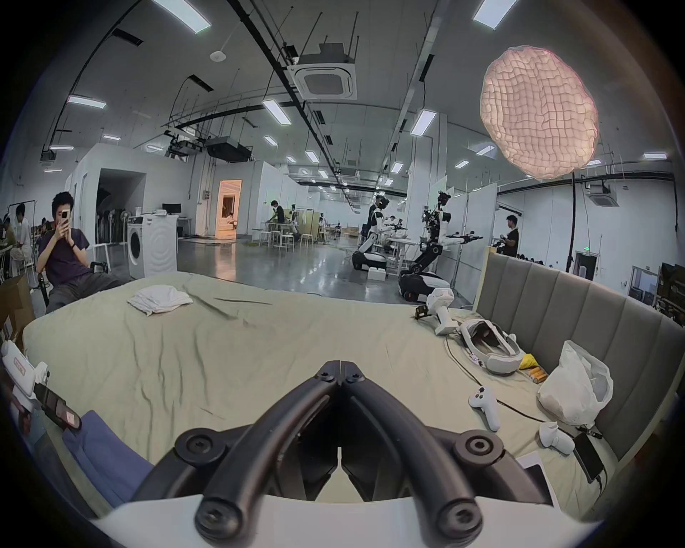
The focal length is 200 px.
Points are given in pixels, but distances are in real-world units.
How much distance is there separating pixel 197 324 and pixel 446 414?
2.471ft

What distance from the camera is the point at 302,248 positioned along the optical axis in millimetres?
5668

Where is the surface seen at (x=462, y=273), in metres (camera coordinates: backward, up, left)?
(-2.959, 0.016, -1.961)

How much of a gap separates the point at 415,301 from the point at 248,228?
6068mm

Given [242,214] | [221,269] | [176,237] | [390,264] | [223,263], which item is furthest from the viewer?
[242,214]

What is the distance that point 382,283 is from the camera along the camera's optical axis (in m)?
3.214

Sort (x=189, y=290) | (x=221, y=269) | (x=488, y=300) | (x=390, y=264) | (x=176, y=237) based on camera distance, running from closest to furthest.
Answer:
(x=189, y=290) → (x=488, y=300) → (x=176, y=237) → (x=221, y=269) → (x=390, y=264)

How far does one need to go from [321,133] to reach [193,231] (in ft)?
18.746

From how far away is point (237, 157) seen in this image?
5635 mm

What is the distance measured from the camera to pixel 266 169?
6.165 m

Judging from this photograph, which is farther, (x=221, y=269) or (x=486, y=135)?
(x=486, y=135)

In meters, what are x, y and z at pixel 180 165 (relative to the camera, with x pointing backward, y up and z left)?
(-4.880, 3.803, 5.647)

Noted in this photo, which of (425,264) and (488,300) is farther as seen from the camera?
(425,264)

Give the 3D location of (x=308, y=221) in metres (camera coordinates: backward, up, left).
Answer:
(-6.556, 1.784, 1.131)

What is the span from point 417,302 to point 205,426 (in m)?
2.557

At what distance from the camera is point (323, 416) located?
7.4cm

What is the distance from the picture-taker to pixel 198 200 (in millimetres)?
5579

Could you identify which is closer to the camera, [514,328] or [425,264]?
[514,328]

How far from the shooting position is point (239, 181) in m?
6.215

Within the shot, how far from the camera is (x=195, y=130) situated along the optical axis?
4319mm

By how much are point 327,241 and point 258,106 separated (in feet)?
15.129

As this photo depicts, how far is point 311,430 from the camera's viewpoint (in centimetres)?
6.4

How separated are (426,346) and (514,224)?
4.137m
